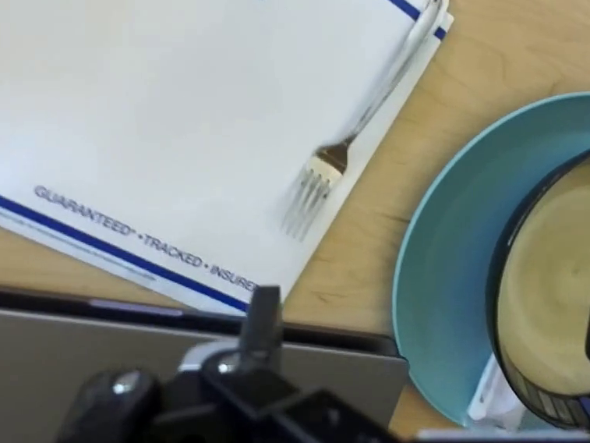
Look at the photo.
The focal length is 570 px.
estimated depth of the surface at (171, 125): 337 mm
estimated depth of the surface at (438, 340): 418 mm
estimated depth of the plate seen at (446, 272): 406 mm
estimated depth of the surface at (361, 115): 359 mm
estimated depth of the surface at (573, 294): 412 mm
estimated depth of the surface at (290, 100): 347 mm
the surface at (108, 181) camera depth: 338 mm
